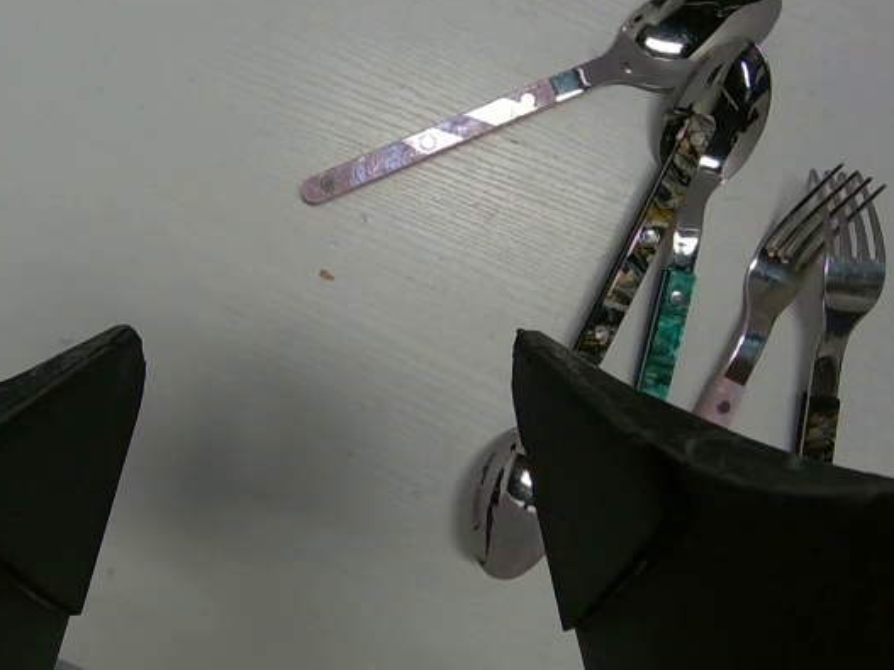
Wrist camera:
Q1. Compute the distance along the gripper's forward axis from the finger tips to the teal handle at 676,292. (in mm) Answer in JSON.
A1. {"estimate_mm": 90}

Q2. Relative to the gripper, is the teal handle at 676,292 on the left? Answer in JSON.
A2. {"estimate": false}

